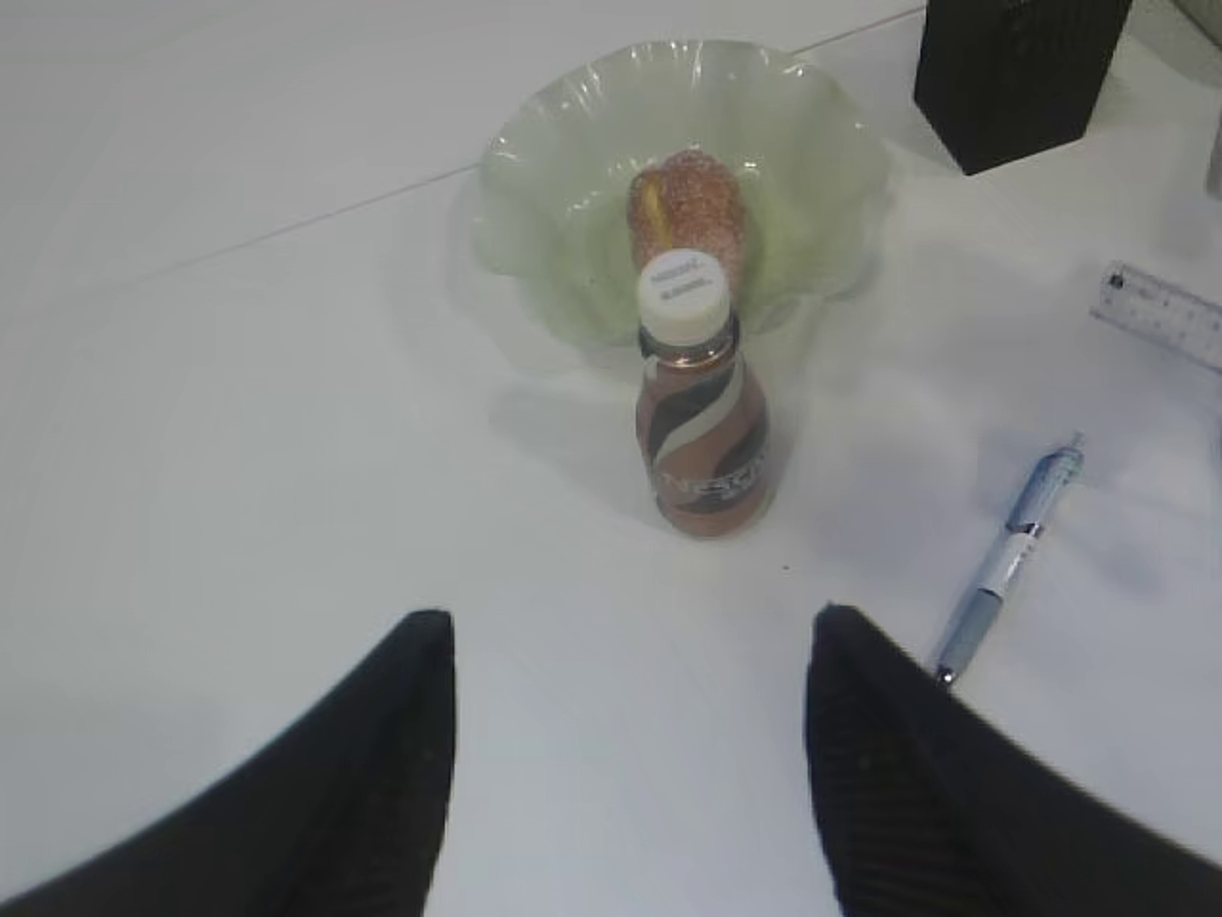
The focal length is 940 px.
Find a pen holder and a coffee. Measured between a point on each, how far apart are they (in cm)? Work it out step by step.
Pen holder: pixel (1011, 67), depth ≈ 46.9 cm
Coffee: pixel (703, 411), depth ≈ 35.7 cm
Gap in the image plane ≈ 23.7 cm
Depth gap = 46.9 - 35.7 = 11.2 cm
Distance = √(gap in the image plane² + depth gap²) = √(23.7² + 11.2²) = 26.2 cm
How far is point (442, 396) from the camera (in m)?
0.511
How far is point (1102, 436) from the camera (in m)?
0.442
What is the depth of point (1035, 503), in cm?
42.2
